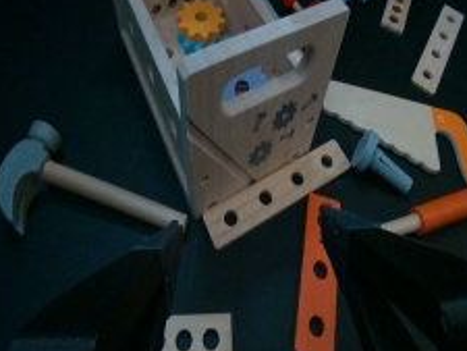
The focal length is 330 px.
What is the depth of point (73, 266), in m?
0.260
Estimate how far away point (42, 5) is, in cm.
37.7
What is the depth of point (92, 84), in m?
0.337
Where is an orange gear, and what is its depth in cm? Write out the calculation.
Pixel: (200, 19)
Opposite edges: (183, 9), (221, 34)
Span in the image = √((221 − 183)² + (34 − 9)²) = 45 px
True span ≈ 5.0 cm
Distance from the camera = focal length × true span / span in the image = 330 × 5.0 / 45 = 36.7 cm
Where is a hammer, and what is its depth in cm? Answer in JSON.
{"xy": [28, 169], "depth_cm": 26.5}
